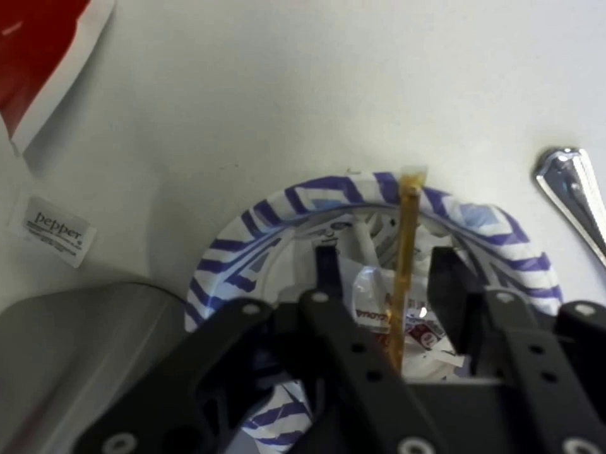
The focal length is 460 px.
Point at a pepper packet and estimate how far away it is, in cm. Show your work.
Pixel: (55, 230)
Edge pixels: (14, 210), (88, 248)
Size in pixels = sqrt((88 - 14)^2 + (248 - 210)^2) = 83 px
True size ≈ 3.7 cm
Distance from the camera = focal length * true size / size in pixels = 460 * 3.7 / 83 = 20.5 cm
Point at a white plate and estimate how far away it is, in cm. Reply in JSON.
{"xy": [278, 214], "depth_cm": 16.3}
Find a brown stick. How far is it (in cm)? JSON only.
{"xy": [406, 246], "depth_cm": 15.8}
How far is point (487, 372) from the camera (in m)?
0.113
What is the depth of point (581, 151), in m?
0.177
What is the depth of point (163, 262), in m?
0.219
